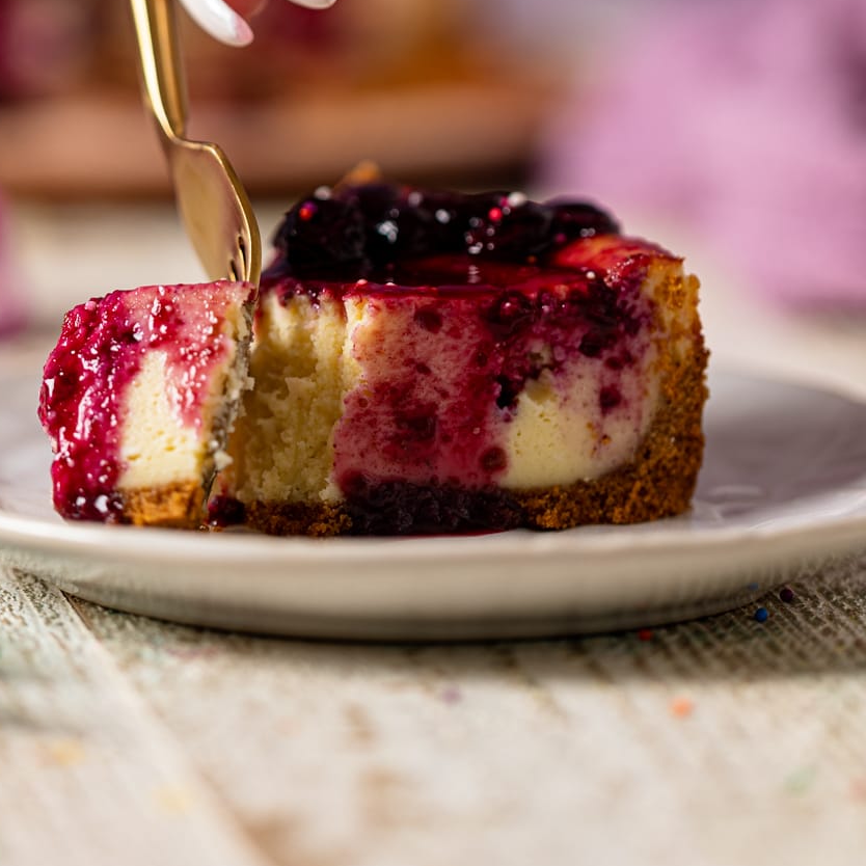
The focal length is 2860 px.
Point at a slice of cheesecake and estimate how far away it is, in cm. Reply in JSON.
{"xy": [393, 379], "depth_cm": 43.5}
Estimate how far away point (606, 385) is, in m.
0.45
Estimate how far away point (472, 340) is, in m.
0.44
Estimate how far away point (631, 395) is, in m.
0.45
